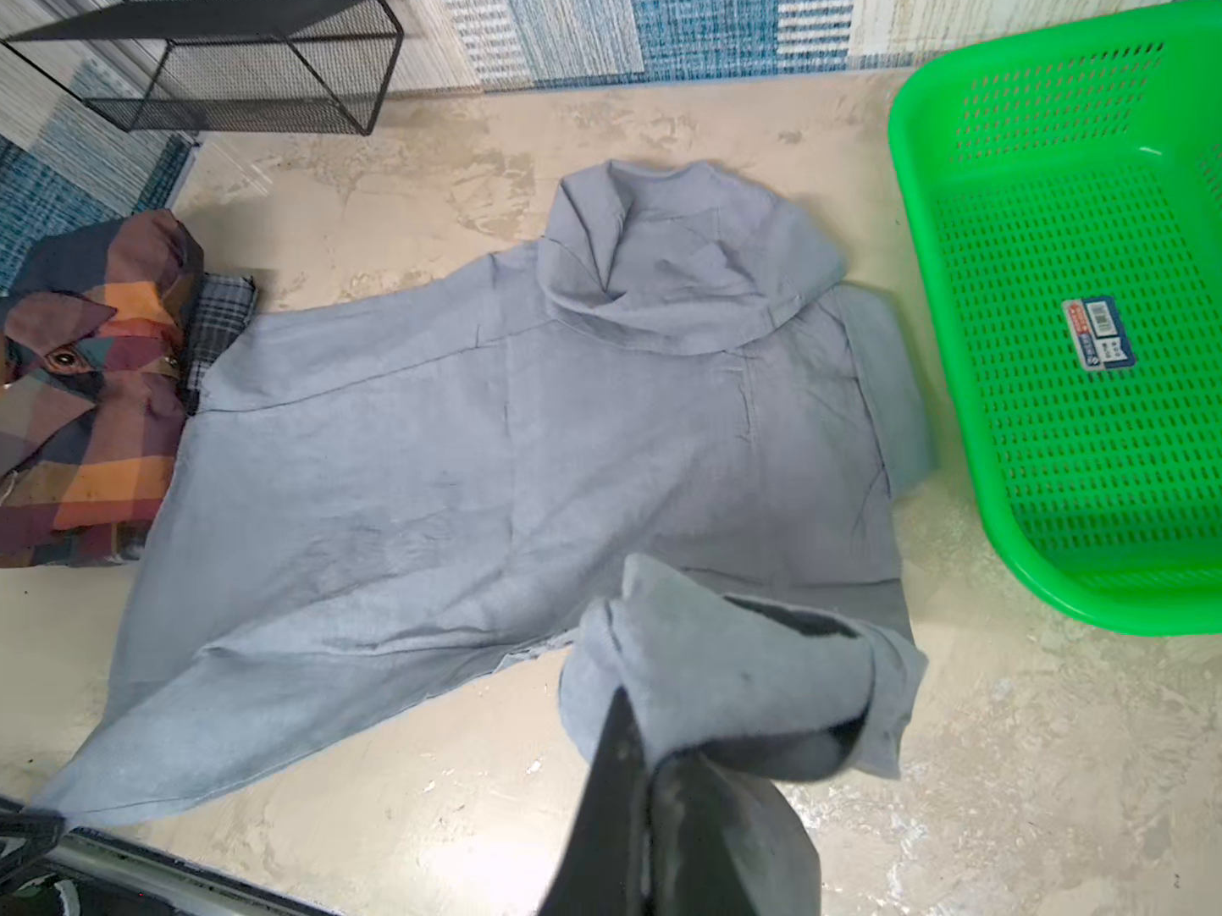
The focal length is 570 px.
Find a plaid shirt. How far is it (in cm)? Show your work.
Pixel: (68, 394)
Edges: (57, 564), (77, 230)
Size in the image = √((77 − 57)² + (564 − 230)²) = 335 px
Physical size ≈ 29.1 cm
Distance = focal length × physical size / size in the image = 570 × 29.1 / 335 = 49.5 cm
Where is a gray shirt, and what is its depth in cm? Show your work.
Pixel: (455, 446)
Edges: (145, 550), (908, 358)
Size in the image = √((908 − 145)² + (550 − 358)²) = 787 px
Physical size ≈ 66.6 cm
Distance = focal length × physical size / size in the image = 570 × 66.6 / 787 = 48.2 cm
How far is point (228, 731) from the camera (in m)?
0.404
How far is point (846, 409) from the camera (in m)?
0.438
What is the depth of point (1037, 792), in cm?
34.2
